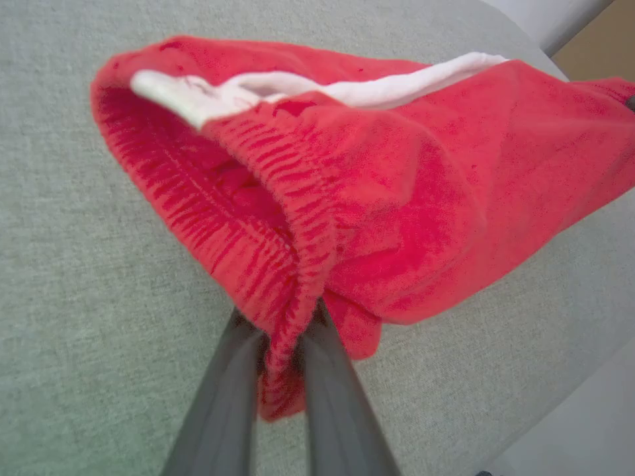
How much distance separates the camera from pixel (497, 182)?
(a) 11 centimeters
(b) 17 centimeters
b
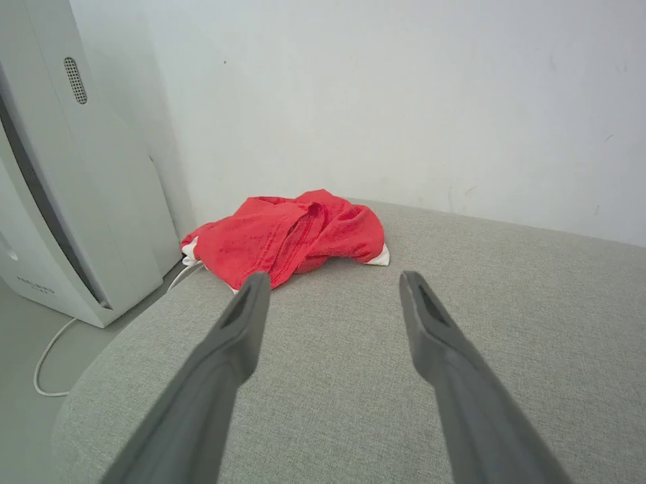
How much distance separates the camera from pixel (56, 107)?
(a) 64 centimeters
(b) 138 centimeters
a
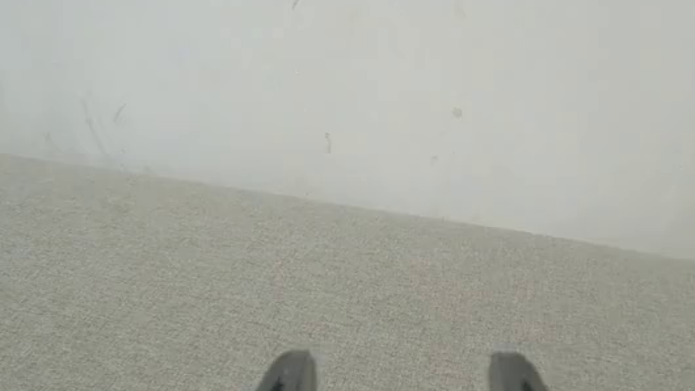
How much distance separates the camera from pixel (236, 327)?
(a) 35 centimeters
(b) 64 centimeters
a
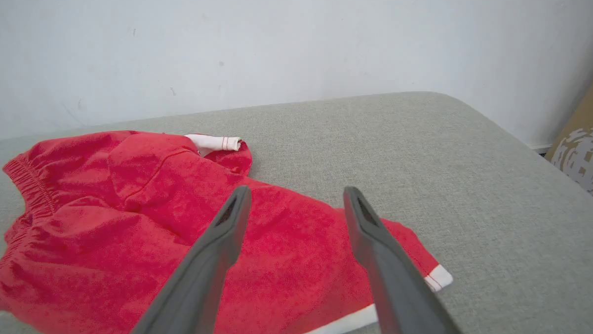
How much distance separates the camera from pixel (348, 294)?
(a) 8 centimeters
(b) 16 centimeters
b
